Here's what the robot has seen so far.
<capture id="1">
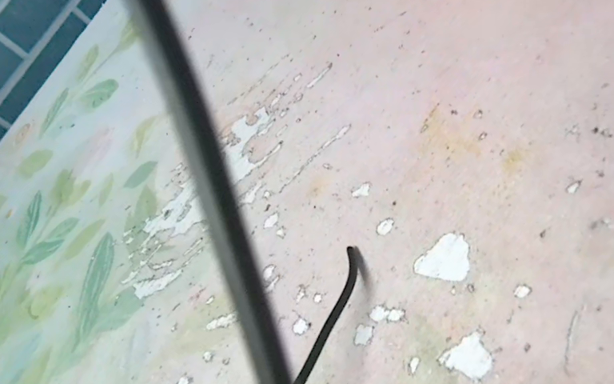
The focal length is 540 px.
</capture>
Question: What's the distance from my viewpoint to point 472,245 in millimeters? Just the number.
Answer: 174

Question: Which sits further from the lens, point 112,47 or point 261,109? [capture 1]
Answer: point 112,47

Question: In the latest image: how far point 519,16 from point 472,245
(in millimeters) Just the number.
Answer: 96

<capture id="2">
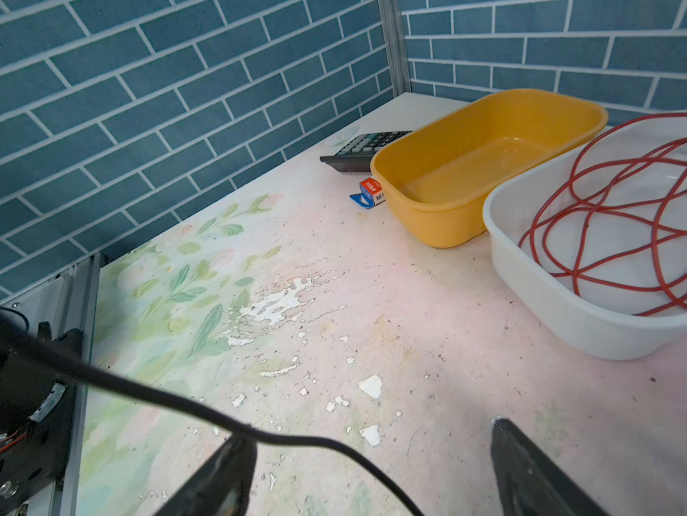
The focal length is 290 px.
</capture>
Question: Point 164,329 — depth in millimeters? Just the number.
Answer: 379

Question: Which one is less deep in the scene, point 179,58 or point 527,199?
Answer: point 527,199

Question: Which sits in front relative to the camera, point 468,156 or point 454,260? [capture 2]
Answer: point 454,260

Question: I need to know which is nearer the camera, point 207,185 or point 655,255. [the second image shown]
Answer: point 655,255

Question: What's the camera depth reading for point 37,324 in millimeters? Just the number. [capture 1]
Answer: 339

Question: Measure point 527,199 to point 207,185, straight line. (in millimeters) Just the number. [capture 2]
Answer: 583

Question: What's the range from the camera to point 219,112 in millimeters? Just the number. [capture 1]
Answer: 329

